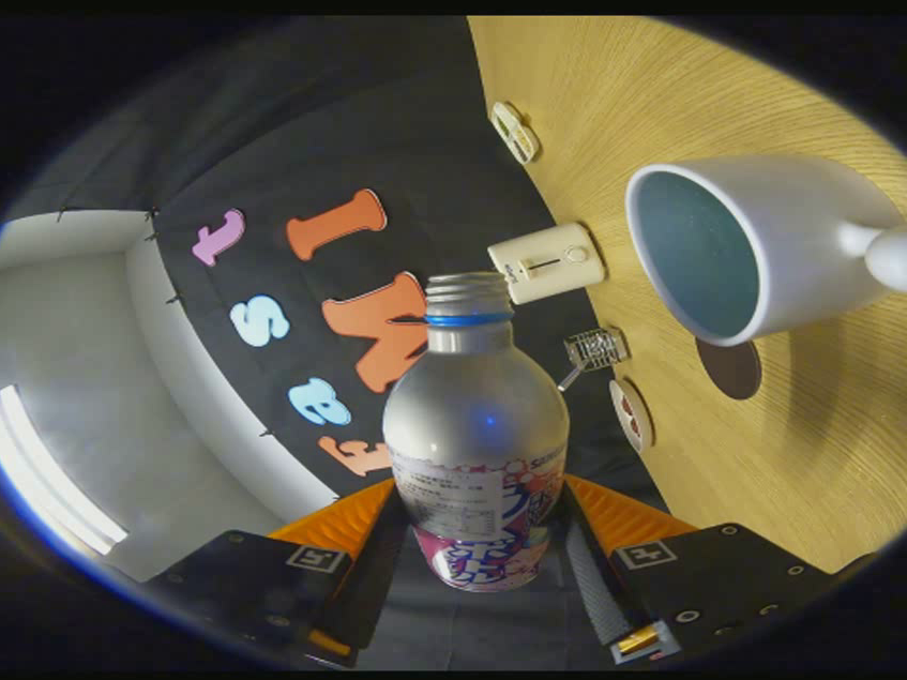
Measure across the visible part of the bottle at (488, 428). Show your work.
Real size ≈ 5.7 cm
Edge pixels: (390, 452), (565, 410)
Apparent size = √((565 - 390)² + (452 - 410)²) = 180 px
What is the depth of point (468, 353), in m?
0.104
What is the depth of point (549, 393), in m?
0.108
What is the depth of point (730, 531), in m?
0.065
